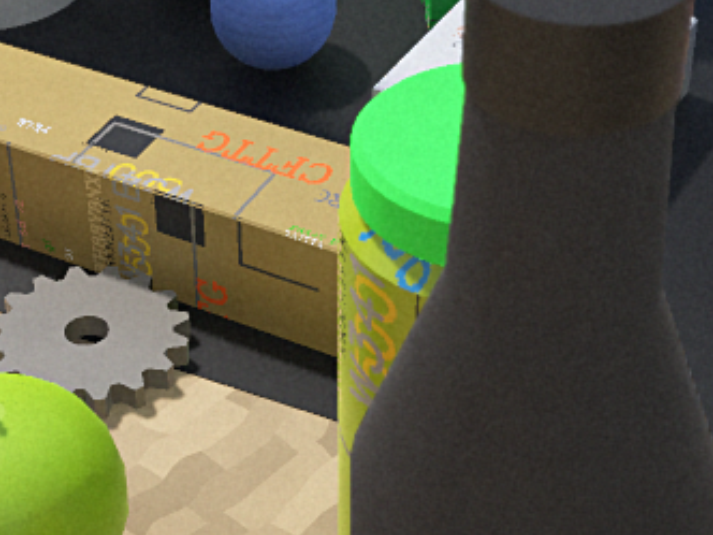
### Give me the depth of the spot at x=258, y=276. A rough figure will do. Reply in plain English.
The photo places the spot at x=258, y=276 at a depth of 53 cm.

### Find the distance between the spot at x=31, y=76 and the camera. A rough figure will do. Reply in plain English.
The spot at x=31, y=76 has a depth from the camera of 58 cm.

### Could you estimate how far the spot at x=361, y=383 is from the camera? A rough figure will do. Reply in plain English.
The spot at x=361, y=383 lies at roughly 42 cm from the camera.

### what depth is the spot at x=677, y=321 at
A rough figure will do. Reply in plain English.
The estimated depth of the spot at x=677, y=321 from the camera is 55 cm.

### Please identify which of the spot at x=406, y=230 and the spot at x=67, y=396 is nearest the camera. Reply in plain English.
Comparing how far the spot at x=406, y=230 and the spot at x=67, y=396 are from the camera, the nearer is the spot at x=406, y=230.

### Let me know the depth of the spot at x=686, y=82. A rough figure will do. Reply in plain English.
The spot at x=686, y=82 sits 64 cm from the camera.

